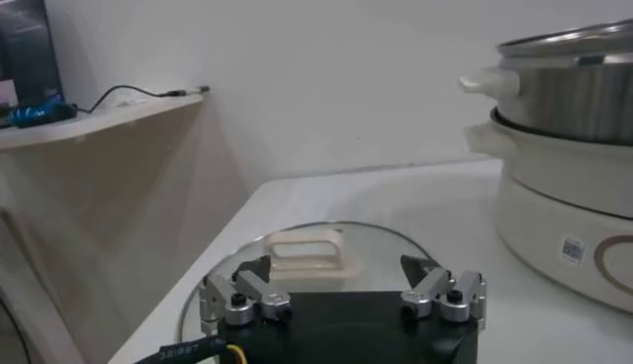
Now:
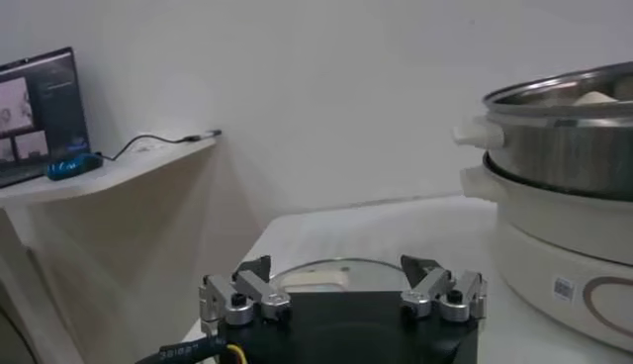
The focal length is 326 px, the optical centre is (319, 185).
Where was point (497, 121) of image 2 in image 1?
[511, 67]
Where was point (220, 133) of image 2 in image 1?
[207, 89]
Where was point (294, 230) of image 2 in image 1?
[284, 195]
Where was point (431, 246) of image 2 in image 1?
[427, 212]
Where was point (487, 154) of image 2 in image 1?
[495, 110]
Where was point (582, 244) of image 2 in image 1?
[599, 201]
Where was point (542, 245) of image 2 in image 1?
[552, 204]
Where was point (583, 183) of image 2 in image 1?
[609, 130]
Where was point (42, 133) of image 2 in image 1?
[10, 82]
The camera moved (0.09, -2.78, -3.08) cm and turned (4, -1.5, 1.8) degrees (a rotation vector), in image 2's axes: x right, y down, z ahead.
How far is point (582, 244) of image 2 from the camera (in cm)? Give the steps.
In image 1: (599, 201)
Lens distortion: small
With the camera's turn undone = (599, 201) rotated by (-4, 1.5, -1.8) degrees = (616, 215)
Shift in x = 616 - 582 = 34 px
Pixels from centre = 616 - 319 = 297 px
Depth = (focal length × move right - pixels from centre × move ahead) / shift = (326 × 0.09 - 297 × (-3.08)) / 34 = (29.34 - (-914.76)) / 34 = 944.1 / 34 = 27.8 cm
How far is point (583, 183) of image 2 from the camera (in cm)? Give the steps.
In image 1: (609, 130)
Lens distortion: small
With the camera's turn undone = (609, 130) rotated by (-4, 1.5, -1.8) degrees = (620, 143)
Shift in y = 143 - 183 = -40 px
Pixels from centre = 143 - 185 = -42 px
Depth = (focal length × move down - pixels from centre × move ahead) / shift = (326 × (-2.78) - (-42) × (-3.08)) / (-40) = (-906.28 - 129.36) / (-40) = -1035.64 / (-40) = 25.9 cm
